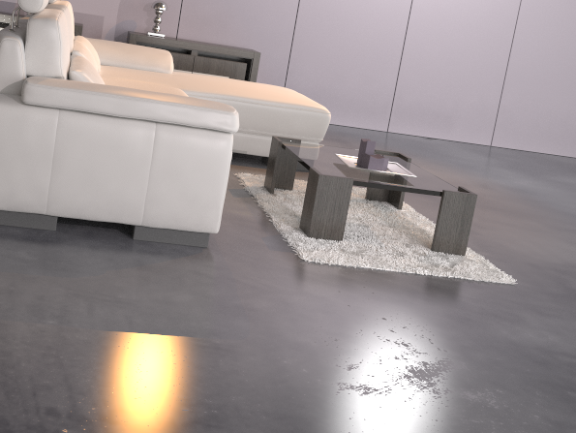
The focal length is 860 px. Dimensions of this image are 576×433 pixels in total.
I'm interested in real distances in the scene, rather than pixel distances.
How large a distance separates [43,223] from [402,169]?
1703mm

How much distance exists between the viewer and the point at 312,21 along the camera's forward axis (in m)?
7.33

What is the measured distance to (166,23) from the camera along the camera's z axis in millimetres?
7051

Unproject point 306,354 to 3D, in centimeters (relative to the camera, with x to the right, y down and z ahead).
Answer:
(5, 38, 243)

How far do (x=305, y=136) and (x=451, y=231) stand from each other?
1.55 m

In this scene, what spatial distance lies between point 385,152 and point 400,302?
5.34ft

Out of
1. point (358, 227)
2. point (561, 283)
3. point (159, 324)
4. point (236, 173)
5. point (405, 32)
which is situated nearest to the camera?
point (159, 324)

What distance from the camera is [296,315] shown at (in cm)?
271

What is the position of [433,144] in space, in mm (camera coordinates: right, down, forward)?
(1231, -617, 7433)

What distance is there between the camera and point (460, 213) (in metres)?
3.73

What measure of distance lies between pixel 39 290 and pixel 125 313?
28cm

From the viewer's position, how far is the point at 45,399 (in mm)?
1888

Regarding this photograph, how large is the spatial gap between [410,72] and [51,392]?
619 cm

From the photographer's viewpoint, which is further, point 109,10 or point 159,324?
point 109,10

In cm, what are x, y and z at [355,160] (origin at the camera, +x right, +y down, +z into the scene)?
(31, -26, 404)

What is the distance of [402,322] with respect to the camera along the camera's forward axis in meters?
2.84

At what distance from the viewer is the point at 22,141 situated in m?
2.93

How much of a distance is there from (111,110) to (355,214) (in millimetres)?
1566

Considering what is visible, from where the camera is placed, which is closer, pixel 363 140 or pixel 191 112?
pixel 191 112

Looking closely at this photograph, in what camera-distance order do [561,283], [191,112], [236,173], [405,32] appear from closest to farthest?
[191,112] → [561,283] → [236,173] → [405,32]

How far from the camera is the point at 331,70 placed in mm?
7484

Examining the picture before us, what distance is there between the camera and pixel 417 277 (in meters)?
3.37

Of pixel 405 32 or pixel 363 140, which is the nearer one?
pixel 363 140
